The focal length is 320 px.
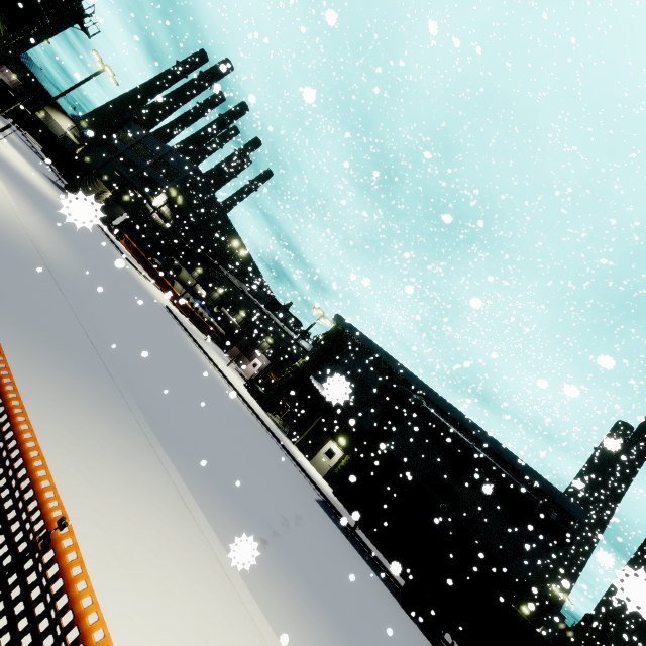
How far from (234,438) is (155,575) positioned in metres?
9.87

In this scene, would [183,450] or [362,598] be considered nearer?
[183,450]

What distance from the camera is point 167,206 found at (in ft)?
153

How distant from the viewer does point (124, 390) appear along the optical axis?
7.57 meters

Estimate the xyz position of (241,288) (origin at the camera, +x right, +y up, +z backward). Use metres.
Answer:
(-11.75, 5.04, -46.72)

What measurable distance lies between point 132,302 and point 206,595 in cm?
1772

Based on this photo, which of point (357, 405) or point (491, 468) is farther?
point (357, 405)

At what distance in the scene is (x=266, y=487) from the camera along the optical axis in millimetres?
12070

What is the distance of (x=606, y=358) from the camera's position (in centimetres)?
387

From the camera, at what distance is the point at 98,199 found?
43281 mm

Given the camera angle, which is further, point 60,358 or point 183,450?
point 183,450

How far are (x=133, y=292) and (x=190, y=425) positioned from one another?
15163 mm

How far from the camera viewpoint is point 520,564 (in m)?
19.8

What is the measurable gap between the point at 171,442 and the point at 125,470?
10.2 ft

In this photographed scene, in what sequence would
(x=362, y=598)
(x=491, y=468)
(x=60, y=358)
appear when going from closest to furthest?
(x=60, y=358)
(x=362, y=598)
(x=491, y=468)

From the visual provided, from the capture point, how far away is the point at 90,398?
6137 mm

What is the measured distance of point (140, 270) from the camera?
35344 mm

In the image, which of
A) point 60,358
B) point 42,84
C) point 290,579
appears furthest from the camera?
point 42,84

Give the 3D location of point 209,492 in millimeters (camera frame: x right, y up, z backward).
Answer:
(-2755, -4102, -7836)

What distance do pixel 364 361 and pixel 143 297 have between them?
1824cm

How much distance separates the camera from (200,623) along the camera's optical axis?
409 centimetres

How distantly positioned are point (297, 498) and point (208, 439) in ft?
19.9

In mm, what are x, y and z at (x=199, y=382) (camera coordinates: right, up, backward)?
(-6382, -3048, -16672)
